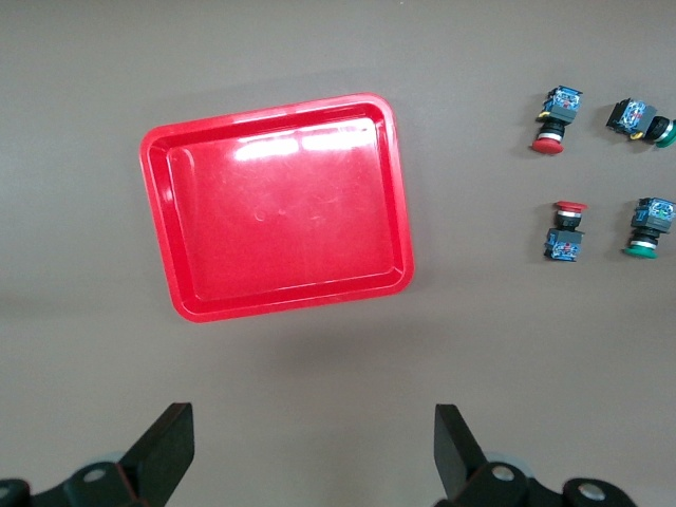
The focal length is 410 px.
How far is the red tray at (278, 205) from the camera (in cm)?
53.0
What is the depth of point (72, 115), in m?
0.542
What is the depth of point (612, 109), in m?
0.541
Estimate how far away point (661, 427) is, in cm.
60.8
